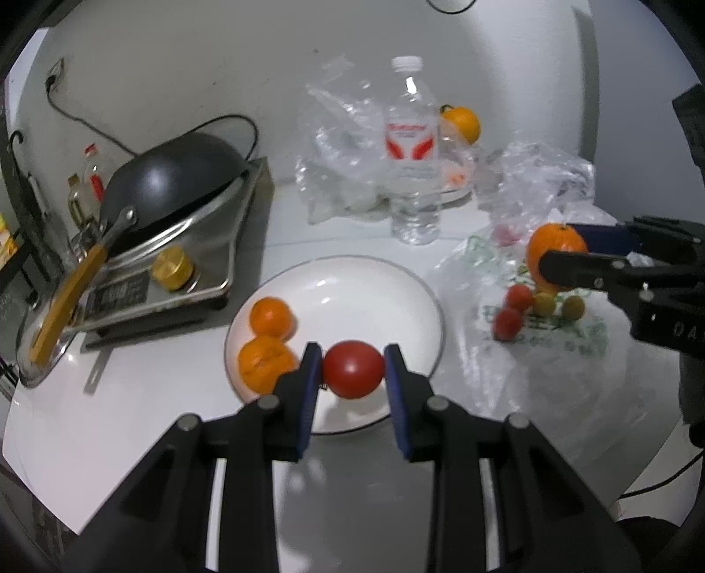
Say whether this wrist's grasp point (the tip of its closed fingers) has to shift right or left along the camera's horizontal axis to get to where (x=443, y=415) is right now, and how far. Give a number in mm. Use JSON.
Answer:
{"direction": "right", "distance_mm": 28}

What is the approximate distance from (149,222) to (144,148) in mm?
374

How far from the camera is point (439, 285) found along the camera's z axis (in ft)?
0.848

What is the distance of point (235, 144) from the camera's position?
0.504 m

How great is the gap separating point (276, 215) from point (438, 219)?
0.914ft

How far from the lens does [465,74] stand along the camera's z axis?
0.451 m

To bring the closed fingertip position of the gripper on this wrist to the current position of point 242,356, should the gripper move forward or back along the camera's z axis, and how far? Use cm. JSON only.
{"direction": "forward", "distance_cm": 4.3}

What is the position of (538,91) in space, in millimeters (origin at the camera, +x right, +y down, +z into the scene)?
(522, -539, 462)

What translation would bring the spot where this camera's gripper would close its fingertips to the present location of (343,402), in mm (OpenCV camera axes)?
(-5, 49, 50)

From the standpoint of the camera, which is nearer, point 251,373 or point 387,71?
point 251,373

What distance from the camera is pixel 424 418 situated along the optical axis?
74 mm

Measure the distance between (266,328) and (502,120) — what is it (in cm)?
73.3

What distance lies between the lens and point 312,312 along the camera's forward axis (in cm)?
25.4

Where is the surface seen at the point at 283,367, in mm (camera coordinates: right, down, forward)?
(-47, 57, 177)

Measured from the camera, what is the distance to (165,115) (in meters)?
0.414

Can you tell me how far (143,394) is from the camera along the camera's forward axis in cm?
20.1

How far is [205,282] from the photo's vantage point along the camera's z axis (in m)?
0.216

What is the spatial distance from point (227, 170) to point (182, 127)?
0.893 ft

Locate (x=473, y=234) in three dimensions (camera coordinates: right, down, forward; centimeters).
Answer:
(13.6, -5.6, 27.5)

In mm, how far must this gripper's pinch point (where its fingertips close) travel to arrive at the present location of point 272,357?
72

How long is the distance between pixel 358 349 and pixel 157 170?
373mm

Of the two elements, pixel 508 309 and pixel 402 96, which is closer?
pixel 508 309

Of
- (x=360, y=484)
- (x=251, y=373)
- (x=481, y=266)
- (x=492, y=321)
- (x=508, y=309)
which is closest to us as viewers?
(x=360, y=484)

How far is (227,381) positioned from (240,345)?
0.040m

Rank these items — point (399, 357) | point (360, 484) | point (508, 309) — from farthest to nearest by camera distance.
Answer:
1. point (508, 309)
2. point (360, 484)
3. point (399, 357)

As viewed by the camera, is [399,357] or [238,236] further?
[238,236]

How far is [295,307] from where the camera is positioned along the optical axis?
0.841 ft
